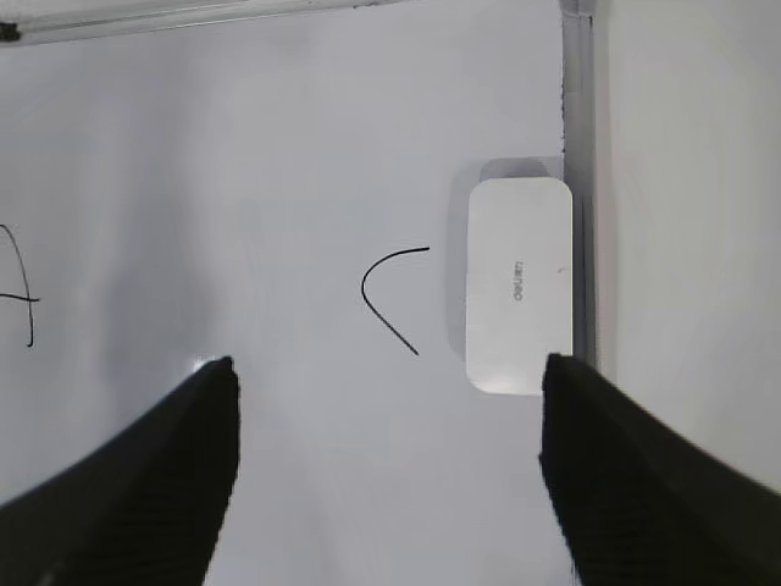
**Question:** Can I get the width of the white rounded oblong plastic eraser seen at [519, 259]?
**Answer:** roughly 2.4 inches

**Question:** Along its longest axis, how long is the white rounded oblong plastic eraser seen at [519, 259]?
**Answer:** 5.1 inches or so.

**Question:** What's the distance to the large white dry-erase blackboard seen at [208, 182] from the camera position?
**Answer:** Around 17.6 inches.

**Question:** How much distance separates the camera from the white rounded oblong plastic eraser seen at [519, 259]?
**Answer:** That's 14.0 inches.

